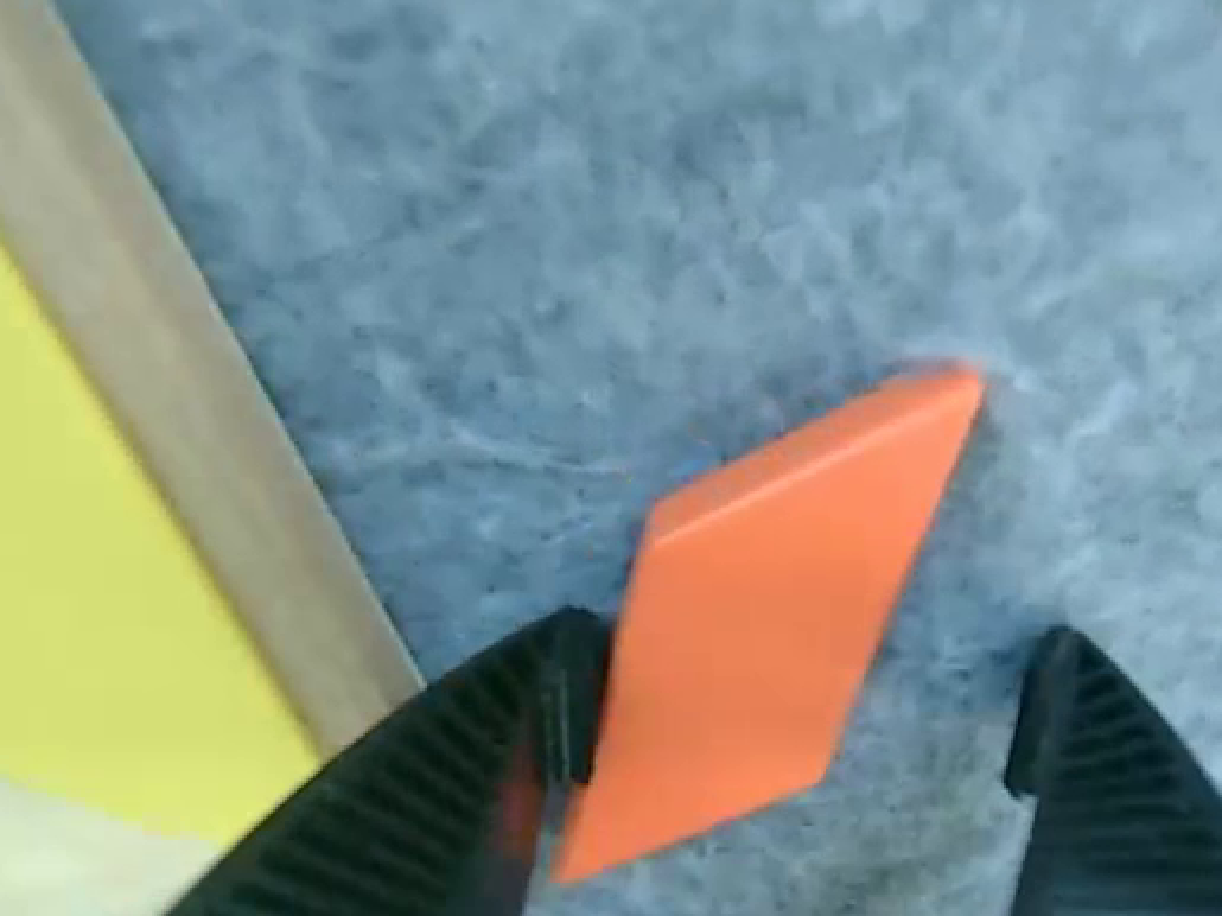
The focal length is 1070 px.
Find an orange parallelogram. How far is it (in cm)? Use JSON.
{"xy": [791, 596], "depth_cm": 10.3}
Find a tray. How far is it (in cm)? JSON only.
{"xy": [174, 347], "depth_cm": 9.4}
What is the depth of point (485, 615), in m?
0.116
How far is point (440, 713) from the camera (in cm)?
9.9
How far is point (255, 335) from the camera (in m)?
0.103
